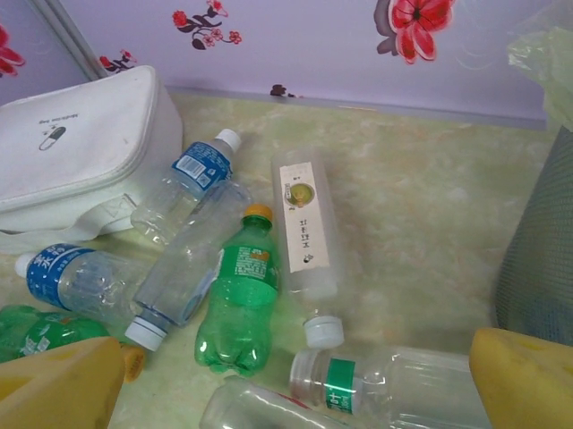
Going sideways from the left border of the picture to the white cap at 325,332, would the path cross the white-capped bottle at 206,164's horizontal position?
[A] yes [B] no
Answer: A
If the image is cropped to the columns between its left edge and the white-capped bottle at 206,164's center, is the white cap at 325,332's center inside the crop?
[A] yes [B] no
Answer: B
